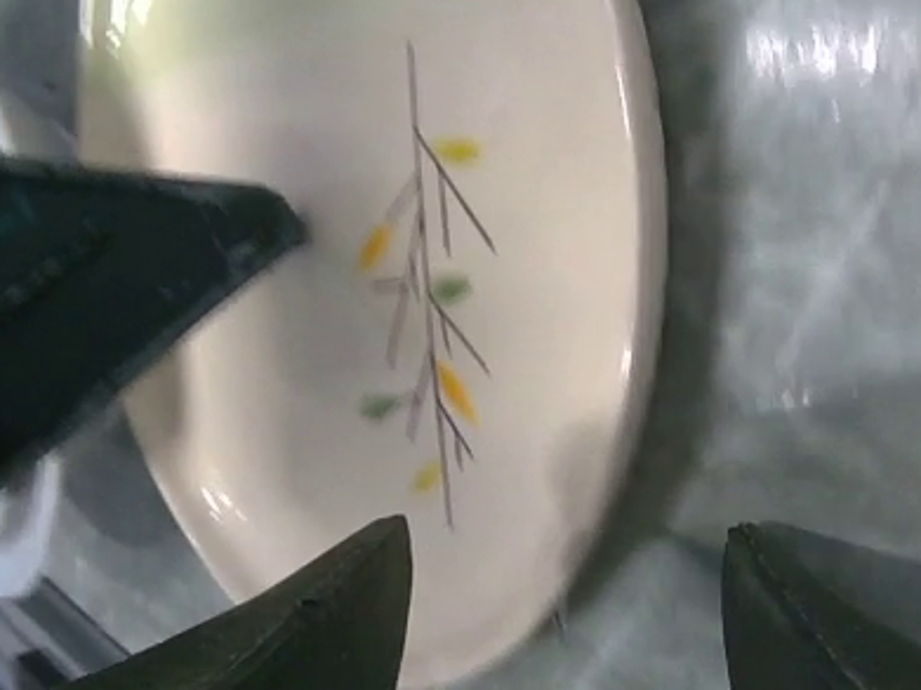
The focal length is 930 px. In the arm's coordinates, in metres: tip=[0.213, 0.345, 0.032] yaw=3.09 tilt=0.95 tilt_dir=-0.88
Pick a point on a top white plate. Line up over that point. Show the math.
Top white plate: pixel (406, 48)
Going straight down, the gripper lands at: (650, 514)
Gap right in the image ≈ -0.056 m
Gap up in the image ≈ 0.083 m
Image right, in the arm's axes = (cos(yaw), sin(yaw)) = (cos(3.09), sin(3.09)) = (-0.999, 0.052)
Image up, in the arm's axes = (-sin(yaw), cos(yaw)) = (-0.052, -0.999)
Move = gap right × image right + gap up × image up = -0.056 × (-0.999, 0.052) + 0.083 × (-0.052, -0.999) = (0.052, -0.086) m
Target = tip + move = (0.213, 0.345) + (0.052, -0.086) = (0.265, 0.259) m
Distance to move = √(0.052² + (-0.086)²) = 0.100 m
Lined up before the move (within 0.02 m)? 0.100 ≥ 0.02, so no
